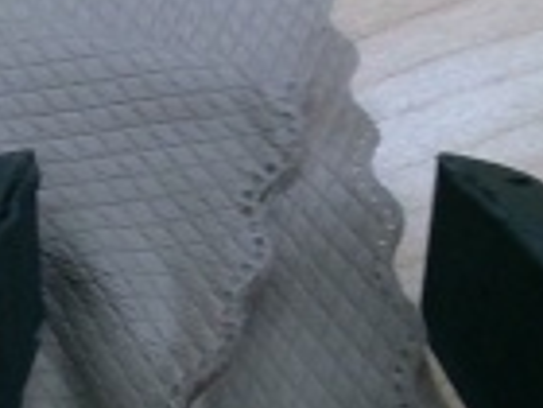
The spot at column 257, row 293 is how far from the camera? Roughly 0.098 meters from the viewpoint.
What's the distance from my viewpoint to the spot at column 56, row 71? Its depth is about 0.102 meters.
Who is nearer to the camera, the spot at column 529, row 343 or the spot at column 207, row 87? The spot at column 529, row 343 is closest.
